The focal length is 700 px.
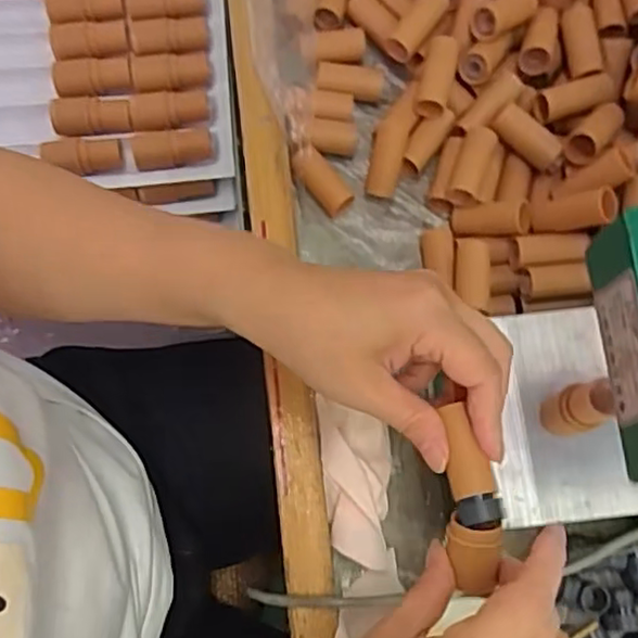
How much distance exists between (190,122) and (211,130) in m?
0.016

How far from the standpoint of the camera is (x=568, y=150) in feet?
1.519

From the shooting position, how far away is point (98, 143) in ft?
1.716

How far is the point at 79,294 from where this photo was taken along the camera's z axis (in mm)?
354

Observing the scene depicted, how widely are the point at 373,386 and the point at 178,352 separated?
0.283 metres

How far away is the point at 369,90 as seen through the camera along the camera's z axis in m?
0.500

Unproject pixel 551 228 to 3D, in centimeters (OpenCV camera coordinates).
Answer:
(14.5, -5.4, 45.5)

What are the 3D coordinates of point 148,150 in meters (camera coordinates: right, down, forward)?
(-0.127, -0.121, 0.525)

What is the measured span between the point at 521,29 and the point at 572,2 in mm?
34

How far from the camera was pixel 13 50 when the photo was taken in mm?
543

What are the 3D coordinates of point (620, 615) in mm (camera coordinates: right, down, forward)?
(176, 176, 400)

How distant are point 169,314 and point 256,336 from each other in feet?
0.171

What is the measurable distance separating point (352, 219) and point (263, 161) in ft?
0.231

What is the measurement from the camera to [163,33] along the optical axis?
1.774 feet

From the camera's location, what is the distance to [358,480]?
1.340 ft

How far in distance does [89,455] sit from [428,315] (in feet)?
0.732

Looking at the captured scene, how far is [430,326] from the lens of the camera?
305 millimetres

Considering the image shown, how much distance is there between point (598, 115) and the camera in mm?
474
